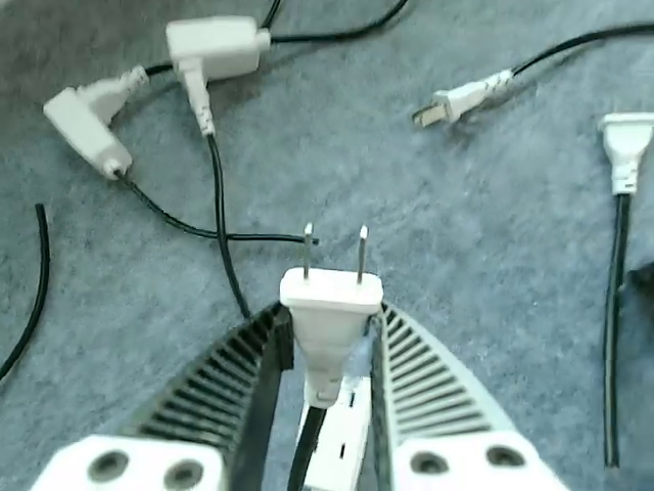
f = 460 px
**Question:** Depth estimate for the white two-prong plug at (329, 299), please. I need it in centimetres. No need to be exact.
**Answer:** I'd say 12cm.

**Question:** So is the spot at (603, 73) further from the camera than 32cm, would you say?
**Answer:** no

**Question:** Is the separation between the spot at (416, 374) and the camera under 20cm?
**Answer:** yes

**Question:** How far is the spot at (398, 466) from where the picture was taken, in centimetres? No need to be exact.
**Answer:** I'd say 7cm.

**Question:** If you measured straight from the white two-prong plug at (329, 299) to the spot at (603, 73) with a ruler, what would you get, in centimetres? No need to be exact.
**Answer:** They're about 23cm apart.

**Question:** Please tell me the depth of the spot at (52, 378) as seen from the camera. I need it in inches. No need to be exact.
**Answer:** About 10in.

